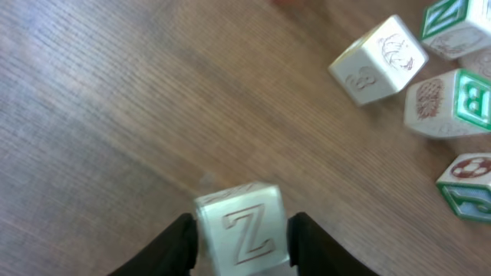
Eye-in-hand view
**Question:** sideways + vertical offset from gripper axis to the white cube near (376, 67)
Use inches. Format: JSON Positive means left and down.
**Answer:** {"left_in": -2.5, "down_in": -2.0}

**Question:** With 3.2 in more along my pointing direction, would I still be short of the pale cube near (447, 100)? Format: JSON
**Answer:** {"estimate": false}

**Question:** In the image, to point at the pale cube near (447, 100), up or down for the end effector? Format: JSON
**Answer:** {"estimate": "up"}

**Question:** How far should I advance the hand so its fingertips are level with the white cube near (376, 67) in inches? Format: JSON
**Answer:** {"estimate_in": 2.1}

